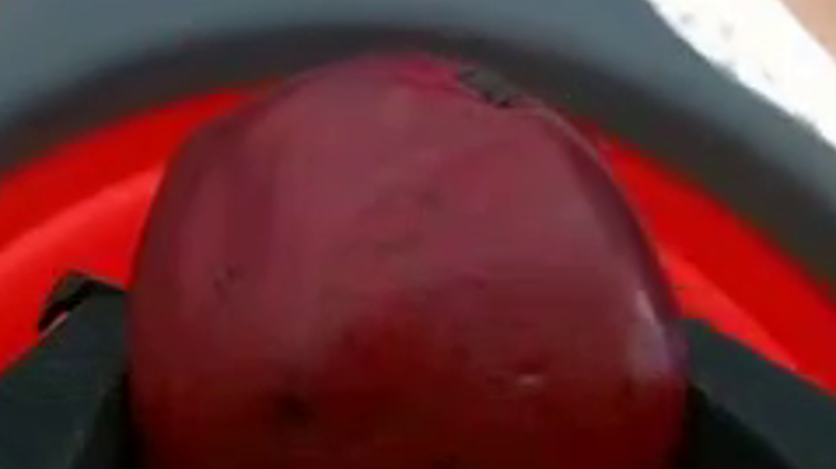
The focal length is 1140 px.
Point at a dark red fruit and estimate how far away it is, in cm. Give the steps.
Location: (407, 348)
Endpoints: (131, 365), (683, 365)
Apparent size = 683 - 131 = 552 px
Real size ~ 4.0 cm
Distance from the camera = focal length * real size / apparent size = 1140 * 4.0 / 552 = 8.3 cm
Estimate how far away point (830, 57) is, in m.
0.507
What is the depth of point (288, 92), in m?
0.094
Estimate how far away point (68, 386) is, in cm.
8.1
